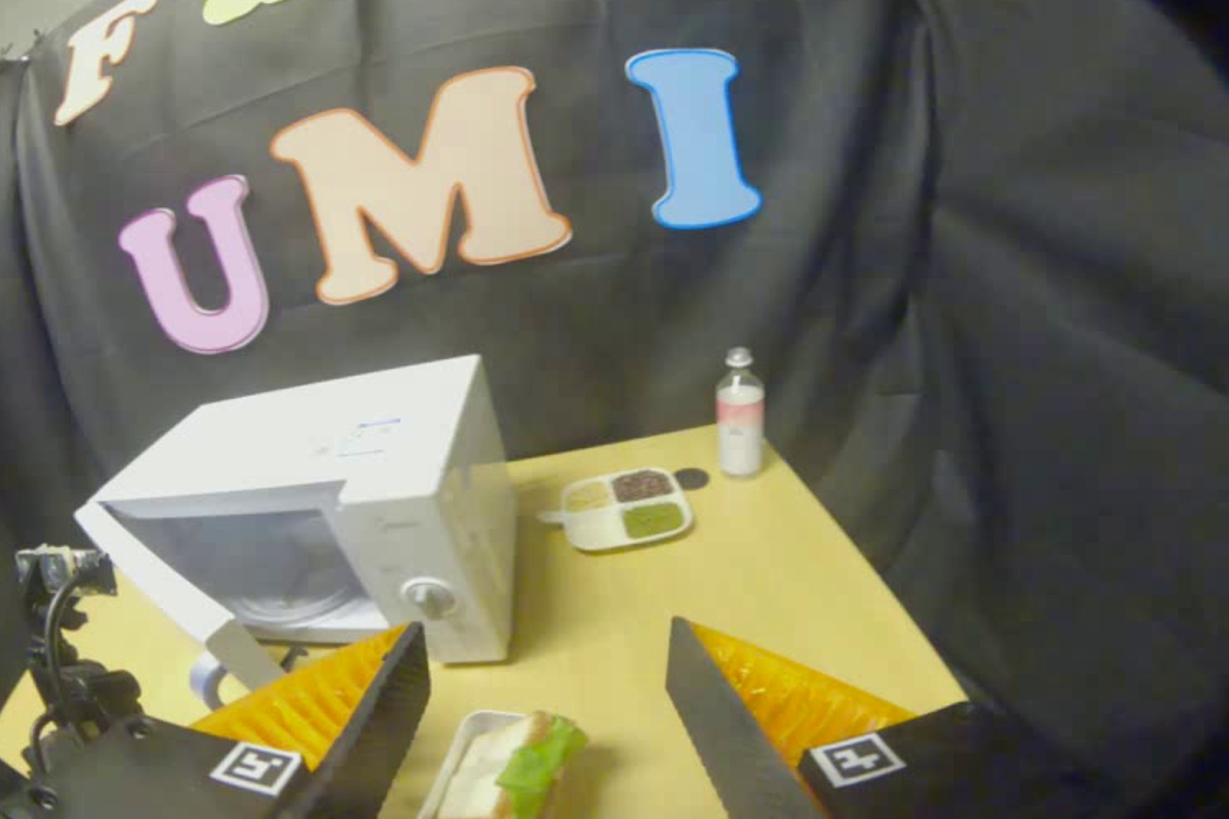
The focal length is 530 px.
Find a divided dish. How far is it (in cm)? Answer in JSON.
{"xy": [623, 510], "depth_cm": 65.2}
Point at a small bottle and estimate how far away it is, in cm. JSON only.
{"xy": [738, 414], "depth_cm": 63.5}
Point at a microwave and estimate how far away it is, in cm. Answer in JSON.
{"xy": [346, 514], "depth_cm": 36.5}
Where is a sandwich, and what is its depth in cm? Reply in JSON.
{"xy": [503, 776], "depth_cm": 25.2}
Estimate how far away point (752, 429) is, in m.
0.64
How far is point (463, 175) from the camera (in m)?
0.61
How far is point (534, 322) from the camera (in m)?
0.72
